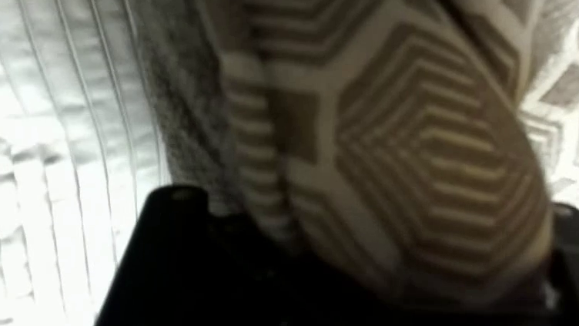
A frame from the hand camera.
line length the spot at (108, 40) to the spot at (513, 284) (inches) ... 7.4
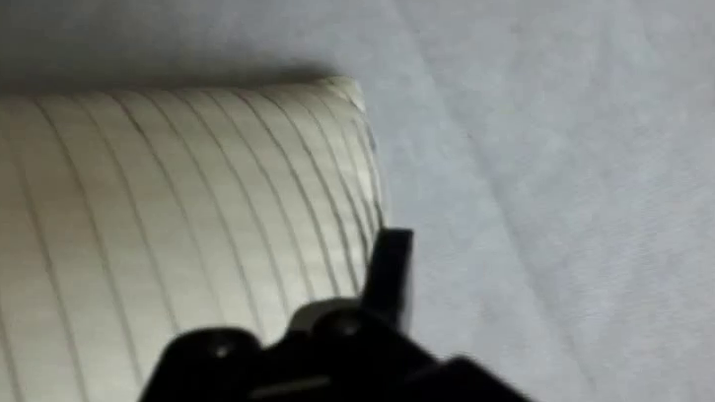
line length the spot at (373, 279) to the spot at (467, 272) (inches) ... 9.1
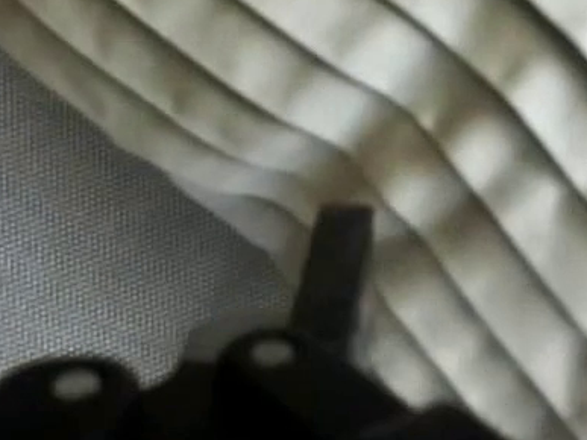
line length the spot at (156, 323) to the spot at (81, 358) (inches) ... 6.6
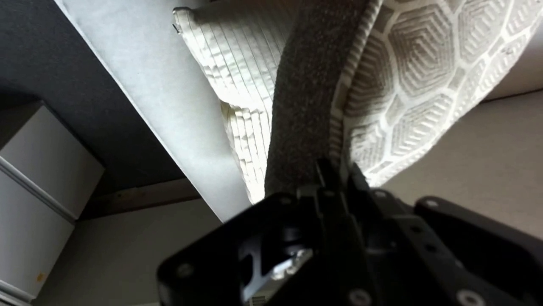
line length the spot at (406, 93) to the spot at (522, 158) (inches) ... 23.6
